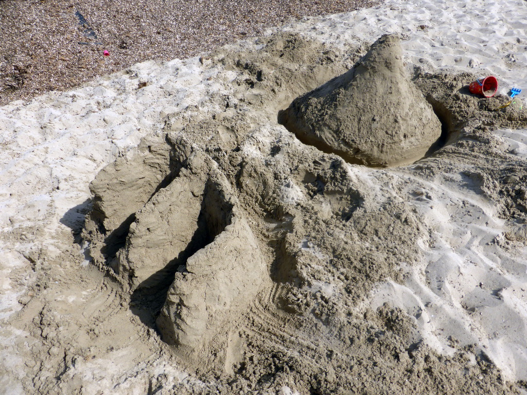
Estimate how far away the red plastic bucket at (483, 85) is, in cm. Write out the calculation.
Endpoints: (469, 86), (497, 86)
Real size ≈ 29.9 cm
Size in pixels = 497 − 469 = 28 px
Focal length ≈ 350 px
Distance = focal length × real size / size in pixels = 350 × 29.9 / 28 = 373.8 cm
